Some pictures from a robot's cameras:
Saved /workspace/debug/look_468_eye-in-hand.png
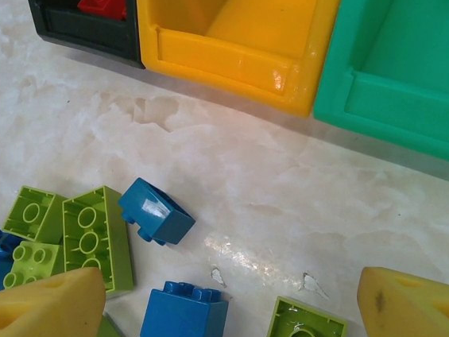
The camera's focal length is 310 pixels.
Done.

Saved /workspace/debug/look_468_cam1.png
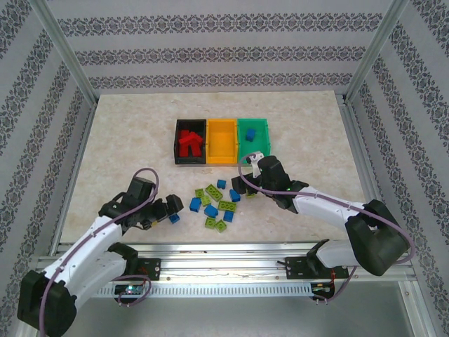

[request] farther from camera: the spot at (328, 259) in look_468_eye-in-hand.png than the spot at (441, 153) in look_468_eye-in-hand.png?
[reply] yes
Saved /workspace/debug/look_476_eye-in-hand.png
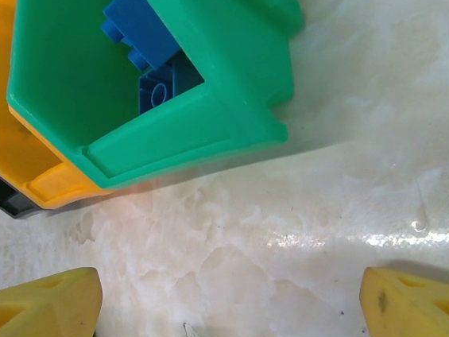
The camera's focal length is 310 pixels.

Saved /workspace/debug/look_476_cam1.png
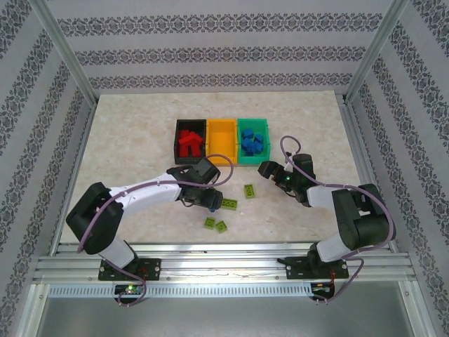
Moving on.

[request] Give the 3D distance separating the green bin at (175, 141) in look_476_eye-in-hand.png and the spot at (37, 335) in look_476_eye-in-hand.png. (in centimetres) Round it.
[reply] around 8 cm
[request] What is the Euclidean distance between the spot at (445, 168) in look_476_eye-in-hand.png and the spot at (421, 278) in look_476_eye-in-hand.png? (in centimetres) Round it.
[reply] around 3 cm
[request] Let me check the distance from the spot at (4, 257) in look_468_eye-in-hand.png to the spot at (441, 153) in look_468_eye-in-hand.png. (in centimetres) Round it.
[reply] around 25 cm
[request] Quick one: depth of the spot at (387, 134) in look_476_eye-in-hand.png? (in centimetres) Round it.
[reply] around 10 cm
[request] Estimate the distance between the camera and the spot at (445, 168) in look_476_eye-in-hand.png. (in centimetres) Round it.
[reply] around 9 cm
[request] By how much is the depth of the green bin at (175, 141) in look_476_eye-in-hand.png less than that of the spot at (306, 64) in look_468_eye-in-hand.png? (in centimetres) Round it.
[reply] 3 cm
